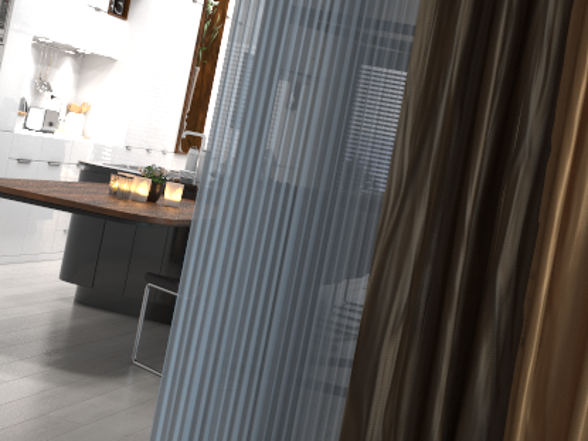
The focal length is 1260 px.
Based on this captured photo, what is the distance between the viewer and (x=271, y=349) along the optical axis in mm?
3350

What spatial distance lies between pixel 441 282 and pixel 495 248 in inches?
6.3

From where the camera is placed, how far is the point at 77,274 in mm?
7860

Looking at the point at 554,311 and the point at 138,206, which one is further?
the point at 138,206

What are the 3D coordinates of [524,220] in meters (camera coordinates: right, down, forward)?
(0.58, 0.00, 3.13)

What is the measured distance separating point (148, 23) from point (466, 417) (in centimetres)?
812

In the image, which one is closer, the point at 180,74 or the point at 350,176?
the point at 350,176

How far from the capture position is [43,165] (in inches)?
372

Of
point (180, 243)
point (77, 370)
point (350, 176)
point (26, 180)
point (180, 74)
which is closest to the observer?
point (350, 176)

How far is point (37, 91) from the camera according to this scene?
10.2 m

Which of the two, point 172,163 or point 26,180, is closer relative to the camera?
point 26,180

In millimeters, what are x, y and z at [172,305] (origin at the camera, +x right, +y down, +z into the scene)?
(-735, 509, 7702)

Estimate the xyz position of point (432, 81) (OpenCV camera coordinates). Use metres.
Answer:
(0.35, -0.35, 3.11)

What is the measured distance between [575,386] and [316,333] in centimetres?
68

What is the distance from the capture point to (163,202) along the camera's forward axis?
22.8 ft

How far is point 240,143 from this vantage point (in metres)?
3.39

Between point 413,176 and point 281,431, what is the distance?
30.8 inches

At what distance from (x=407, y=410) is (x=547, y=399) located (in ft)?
1.14

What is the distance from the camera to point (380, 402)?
10.2ft

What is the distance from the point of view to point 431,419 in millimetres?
3107

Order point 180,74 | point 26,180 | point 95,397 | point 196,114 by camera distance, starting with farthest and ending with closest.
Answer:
point 196,114
point 180,74
point 26,180
point 95,397

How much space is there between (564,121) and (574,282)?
1.31ft

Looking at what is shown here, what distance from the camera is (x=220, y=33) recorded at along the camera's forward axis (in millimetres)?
12542
